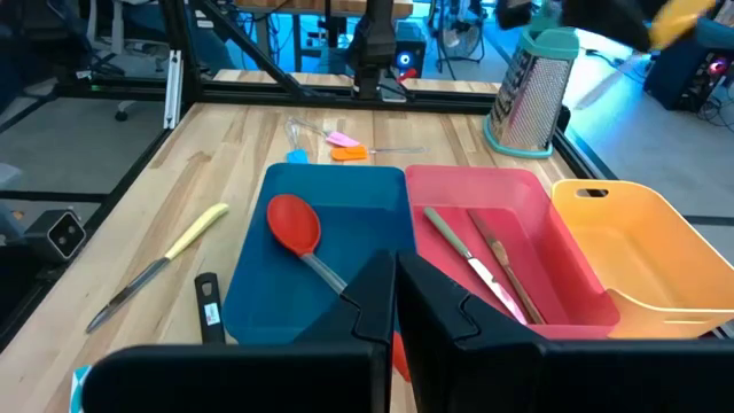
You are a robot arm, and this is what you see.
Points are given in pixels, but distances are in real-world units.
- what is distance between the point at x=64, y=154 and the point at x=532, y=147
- That's roughly 2.372 meters.
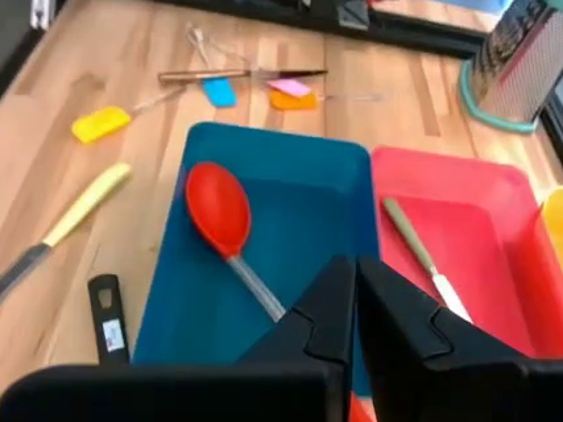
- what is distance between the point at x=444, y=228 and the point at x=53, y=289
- That's roughly 0.396 meters.
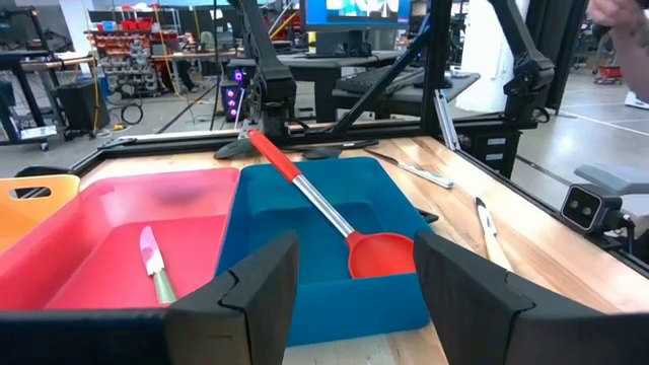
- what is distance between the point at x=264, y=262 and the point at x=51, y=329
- That's roughly 0.046 meters.
